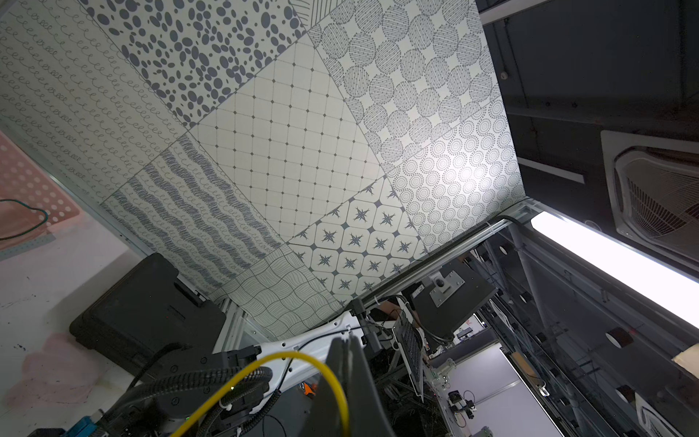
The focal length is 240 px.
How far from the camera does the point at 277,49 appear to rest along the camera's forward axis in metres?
0.522

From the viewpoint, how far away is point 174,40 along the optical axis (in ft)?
1.637

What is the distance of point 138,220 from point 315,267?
48.0 cm

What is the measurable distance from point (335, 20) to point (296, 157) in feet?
0.940

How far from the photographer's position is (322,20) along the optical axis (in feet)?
1.679

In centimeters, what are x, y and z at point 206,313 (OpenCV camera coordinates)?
(-33.0, 22.6, 58.8)

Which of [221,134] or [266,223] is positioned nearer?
[221,134]

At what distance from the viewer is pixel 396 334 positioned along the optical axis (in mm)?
753

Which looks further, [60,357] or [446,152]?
[446,152]

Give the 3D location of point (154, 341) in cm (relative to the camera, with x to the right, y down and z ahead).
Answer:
(-35.2, 22.4, 45.4)

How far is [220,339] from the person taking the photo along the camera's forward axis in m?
0.658

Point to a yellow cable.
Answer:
[303,357]

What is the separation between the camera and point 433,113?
610 mm

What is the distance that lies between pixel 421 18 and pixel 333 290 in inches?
28.25

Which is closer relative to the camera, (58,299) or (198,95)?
(58,299)

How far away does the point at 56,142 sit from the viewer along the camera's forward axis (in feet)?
1.790

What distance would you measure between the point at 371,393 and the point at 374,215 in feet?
2.126

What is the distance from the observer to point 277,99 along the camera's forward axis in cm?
55.9
